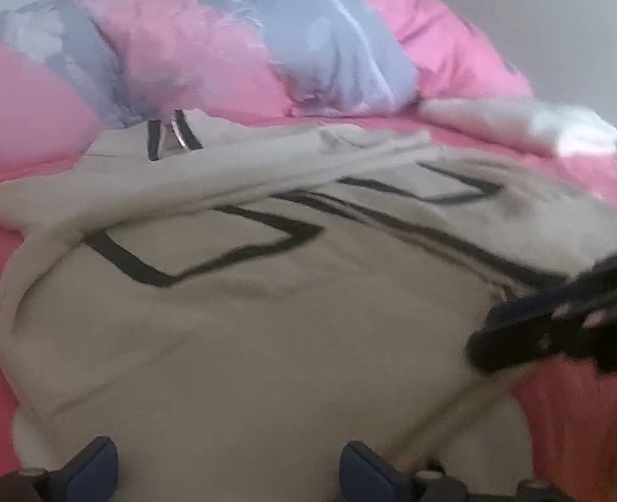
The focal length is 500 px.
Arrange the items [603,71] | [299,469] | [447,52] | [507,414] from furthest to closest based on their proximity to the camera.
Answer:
[603,71] → [447,52] → [507,414] → [299,469]

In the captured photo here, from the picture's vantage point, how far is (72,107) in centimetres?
62.1

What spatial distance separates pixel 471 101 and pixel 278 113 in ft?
1.12

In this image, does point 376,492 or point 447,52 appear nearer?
point 376,492

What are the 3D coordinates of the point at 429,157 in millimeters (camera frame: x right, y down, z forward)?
(133, -104, 526)

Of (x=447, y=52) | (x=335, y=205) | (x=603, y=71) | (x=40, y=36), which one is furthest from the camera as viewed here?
(x=603, y=71)

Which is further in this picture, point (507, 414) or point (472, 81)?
point (472, 81)

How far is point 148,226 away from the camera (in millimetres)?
350

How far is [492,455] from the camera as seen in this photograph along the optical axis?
17.7 centimetres

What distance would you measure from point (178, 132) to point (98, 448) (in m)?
0.52

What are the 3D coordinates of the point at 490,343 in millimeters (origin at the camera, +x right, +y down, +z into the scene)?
(77, 36, 198)

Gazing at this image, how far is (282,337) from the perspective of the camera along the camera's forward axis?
0.686 feet

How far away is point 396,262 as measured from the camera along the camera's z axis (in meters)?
0.28

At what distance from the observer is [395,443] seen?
0.532 ft

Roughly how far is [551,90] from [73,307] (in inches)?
69.33

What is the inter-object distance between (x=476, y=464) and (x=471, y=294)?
10.1cm

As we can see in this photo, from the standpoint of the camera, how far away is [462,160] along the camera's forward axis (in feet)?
1.72

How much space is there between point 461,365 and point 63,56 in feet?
2.18

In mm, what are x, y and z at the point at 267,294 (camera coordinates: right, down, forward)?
(-20, 21, 245)

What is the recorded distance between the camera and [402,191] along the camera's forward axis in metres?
0.41

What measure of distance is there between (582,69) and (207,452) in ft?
5.78

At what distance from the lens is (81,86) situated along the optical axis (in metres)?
0.64

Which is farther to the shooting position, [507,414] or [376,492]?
[507,414]
